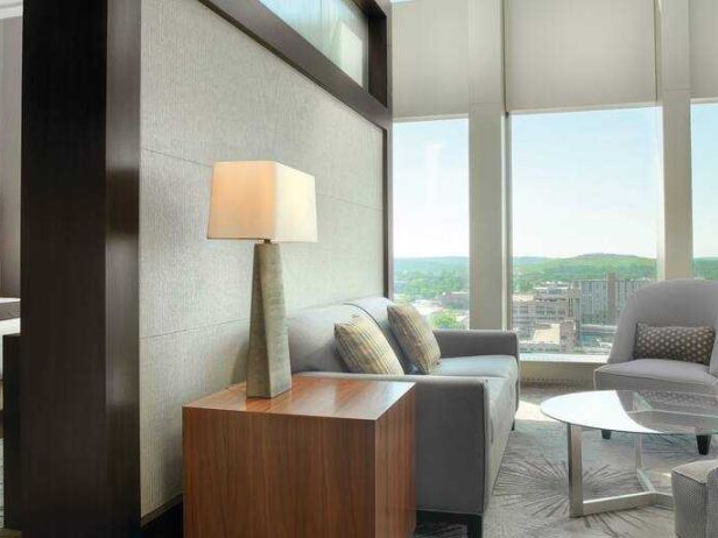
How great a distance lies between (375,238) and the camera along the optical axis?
448 centimetres

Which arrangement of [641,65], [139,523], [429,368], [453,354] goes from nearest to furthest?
1. [139,523]
2. [429,368]
3. [453,354]
4. [641,65]

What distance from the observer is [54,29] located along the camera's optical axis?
181 cm

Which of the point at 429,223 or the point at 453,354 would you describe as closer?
the point at 453,354

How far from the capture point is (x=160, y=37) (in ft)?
6.73

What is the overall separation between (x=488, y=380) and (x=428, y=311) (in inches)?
104

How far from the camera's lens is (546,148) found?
18.1 feet

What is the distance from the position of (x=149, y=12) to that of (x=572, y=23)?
4.15 m

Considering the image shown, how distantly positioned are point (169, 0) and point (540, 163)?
400 cm

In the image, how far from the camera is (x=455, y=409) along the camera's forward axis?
233 cm

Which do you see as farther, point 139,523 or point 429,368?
point 429,368

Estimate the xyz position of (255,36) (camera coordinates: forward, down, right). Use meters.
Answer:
(2.69, -0.92, -0.41)

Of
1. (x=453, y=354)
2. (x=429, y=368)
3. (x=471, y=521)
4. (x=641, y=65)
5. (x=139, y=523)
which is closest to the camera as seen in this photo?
(x=139, y=523)

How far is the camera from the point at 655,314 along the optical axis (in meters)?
4.12

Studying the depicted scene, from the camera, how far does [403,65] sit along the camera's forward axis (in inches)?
222

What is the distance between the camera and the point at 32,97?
1.82 metres

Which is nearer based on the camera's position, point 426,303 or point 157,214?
point 157,214

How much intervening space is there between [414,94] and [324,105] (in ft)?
7.38

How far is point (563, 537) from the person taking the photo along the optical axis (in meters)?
2.48

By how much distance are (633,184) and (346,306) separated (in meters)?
3.10

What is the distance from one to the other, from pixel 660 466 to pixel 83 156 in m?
2.93

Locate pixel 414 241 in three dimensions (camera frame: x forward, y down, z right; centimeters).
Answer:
(579, -23, 47)

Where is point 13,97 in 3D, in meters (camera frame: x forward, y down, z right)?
(6.27, -1.61, -3.23)
